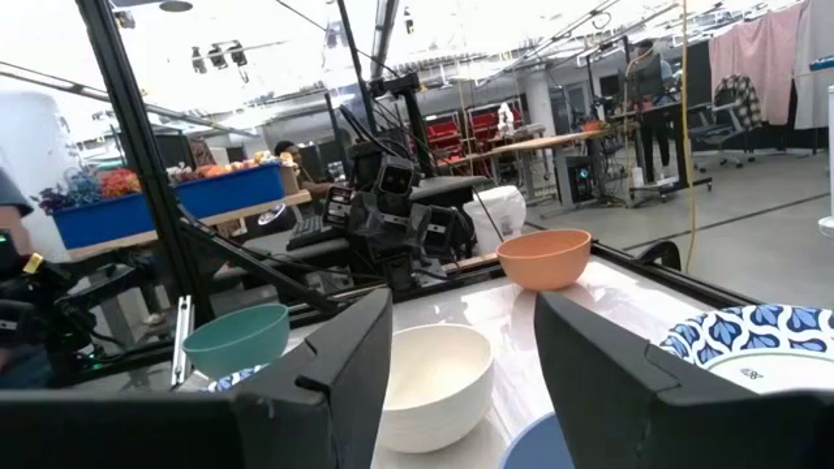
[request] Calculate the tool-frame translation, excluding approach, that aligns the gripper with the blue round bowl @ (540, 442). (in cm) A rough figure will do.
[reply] right 7 cm; down 18 cm
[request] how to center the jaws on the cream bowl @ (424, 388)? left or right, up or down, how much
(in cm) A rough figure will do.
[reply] left 1 cm; down 24 cm
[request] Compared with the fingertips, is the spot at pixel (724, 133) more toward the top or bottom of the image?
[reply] top
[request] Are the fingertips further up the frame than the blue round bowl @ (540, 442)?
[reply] yes
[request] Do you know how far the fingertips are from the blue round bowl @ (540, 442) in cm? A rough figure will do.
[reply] 23 cm
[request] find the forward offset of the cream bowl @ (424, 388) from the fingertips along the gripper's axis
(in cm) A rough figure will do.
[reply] 26 cm
